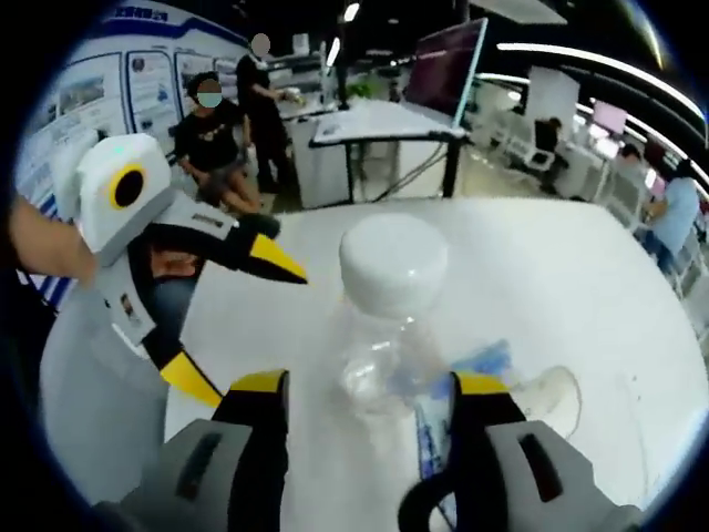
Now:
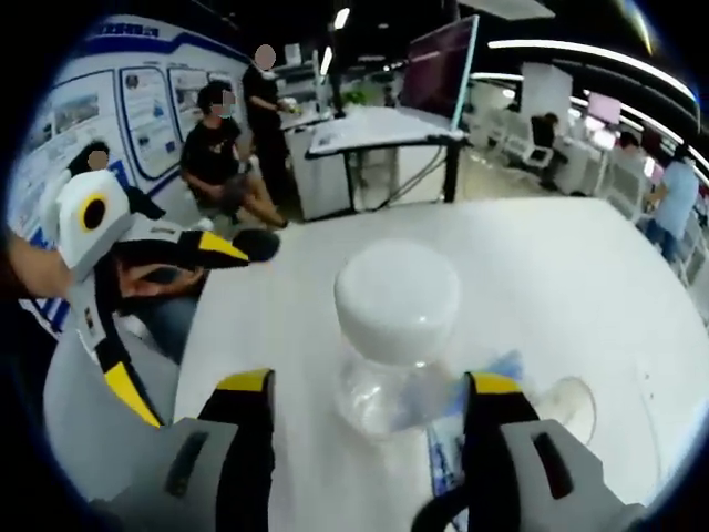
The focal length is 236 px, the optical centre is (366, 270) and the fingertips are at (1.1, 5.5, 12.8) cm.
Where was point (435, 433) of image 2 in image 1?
[424, 416]
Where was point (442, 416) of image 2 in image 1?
[430, 399]
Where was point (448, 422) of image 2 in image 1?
[436, 405]
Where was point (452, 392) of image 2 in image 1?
[440, 379]
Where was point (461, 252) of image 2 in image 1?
[457, 245]
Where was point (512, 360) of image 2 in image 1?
[500, 349]
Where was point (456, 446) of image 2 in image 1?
[444, 428]
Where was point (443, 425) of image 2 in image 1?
[431, 408]
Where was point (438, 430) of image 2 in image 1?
[426, 413]
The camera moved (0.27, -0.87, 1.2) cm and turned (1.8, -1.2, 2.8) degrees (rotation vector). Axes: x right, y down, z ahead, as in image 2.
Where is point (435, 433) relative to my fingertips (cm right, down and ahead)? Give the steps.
Same point in image 1: (424, 416)
Lens distortion: too large to triangulate
Estimated depth ≈ 15.6 cm
Right of the camera ≈ 5.8 cm
Down from the camera ≈ 13.7 cm
From the fingertips = (right, down, depth) − fingertips = (5.8, 13.7, 15.6) − (1.1, 5.5, 12.8) = (4.7, 8.2, 2.8) cm
Would closing now pinch that exact spot? no
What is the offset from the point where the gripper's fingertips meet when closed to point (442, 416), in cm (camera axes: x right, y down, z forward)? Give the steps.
Same point in image 1: (430, 399)
Lens distortion: too large to triangulate
Estimated depth ≈ 16.5 cm
Right of the camera ≈ 6.5 cm
Down from the camera ≈ 12.4 cm
From the fingertips = (right, down, depth) − fingertips = (6.5, 12.4, 16.5) − (1.1, 5.5, 12.8) = (5.4, 6.9, 3.7) cm
Would closing now pinch that exact spot? no
